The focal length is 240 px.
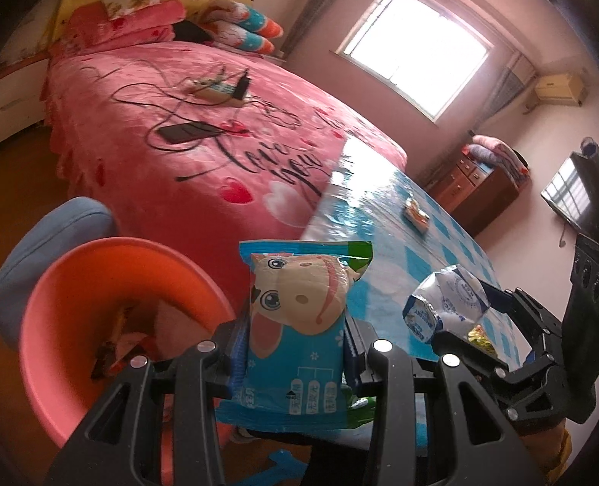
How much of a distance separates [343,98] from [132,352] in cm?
287.8

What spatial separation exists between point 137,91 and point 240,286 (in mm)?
574

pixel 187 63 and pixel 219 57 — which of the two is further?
pixel 219 57

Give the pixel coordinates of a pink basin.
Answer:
(69, 269)

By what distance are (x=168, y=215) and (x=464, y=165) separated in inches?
90.54

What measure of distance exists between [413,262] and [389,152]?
1020 millimetres

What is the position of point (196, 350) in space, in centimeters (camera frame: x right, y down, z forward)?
(-3.7, 3.9, 7.3)

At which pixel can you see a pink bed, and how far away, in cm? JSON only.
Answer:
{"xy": [184, 147], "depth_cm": 34.5}

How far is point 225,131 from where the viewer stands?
0.451 m

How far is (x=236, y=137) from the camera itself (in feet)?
1.506

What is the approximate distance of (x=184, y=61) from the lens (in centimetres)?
72.0

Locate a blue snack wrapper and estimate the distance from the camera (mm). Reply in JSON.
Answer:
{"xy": [298, 291], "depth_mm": 100}

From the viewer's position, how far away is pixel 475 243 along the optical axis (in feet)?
1.923

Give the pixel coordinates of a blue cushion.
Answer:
[50,238]

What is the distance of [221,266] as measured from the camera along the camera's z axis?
283mm

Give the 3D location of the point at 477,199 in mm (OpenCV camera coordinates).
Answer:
(1303, -321, 1321)

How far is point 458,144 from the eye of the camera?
2007 mm

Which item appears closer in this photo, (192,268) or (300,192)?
(192,268)

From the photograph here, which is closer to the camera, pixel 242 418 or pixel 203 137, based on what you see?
pixel 242 418

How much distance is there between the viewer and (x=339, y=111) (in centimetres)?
120.2

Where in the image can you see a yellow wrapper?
(481,335)

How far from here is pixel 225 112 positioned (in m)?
0.519
